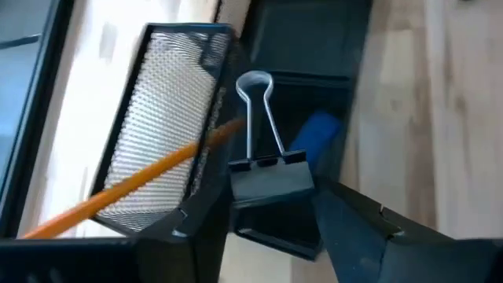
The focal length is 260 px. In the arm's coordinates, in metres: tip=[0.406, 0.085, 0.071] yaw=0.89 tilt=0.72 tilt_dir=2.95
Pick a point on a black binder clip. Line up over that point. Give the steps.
Black binder clip: pixel (269, 180)
Spot straight below the gripper: (276, 188)
Offset right in the image ≈ 0.001 m
Offset up in the image ≈ 0.002 m
Image right, in the arm's axes = (cos(yaw), sin(yaw)) = (cos(0.89), sin(0.89)) = (0.629, 0.777)
Image up, in the arm's axes = (-sin(yaw), cos(yaw)) = (-0.777, 0.629)
Move = offset right * image right + offset up * image up = 0.001 * (0.629, 0.777) + 0.002 * (-0.777, 0.629) = (-0.001, 0.002) m
Target = tip + move = (0.406, 0.085) + (-0.001, 0.002) = (0.405, 0.087) m
Distance to move = sqrt((-0.001)^2 + 0.002^2) = 0.002 m
Lined up before moving (within 0.02 m)? 0.002 < 0.02, so yes
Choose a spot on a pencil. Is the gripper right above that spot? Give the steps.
Pencil: pixel (134, 185)
Spot straight below the gripper: (276, 188)
Offset right in the image ≈ -0.063 m
Offset up in the image ≈ 0.002 m
Image right, in the arm's axes = (cos(yaw), sin(yaw)) = (cos(0.89), sin(0.89)) = (0.629, 0.777)
Image up, in the arm's axes = (-sin(yaw), cos(yaw)) = (-0.777, 0.629)
Move = offset right * image right + offset up * image up = -0.063 * (0.629, 0.777) + 0.002 * (-0.777, 0.629) = (-0.041, -0.048) m
Target = tip + move = (0.406, 0.085) + (-0.041, -0.048) = (0.365, 0.037) m
Distance to move = sqrt((-0.041)^2 + (-0.048)^2) = 0.063 m
Lined up (within 0.02 m)? 0.063 >= 0.02, so no
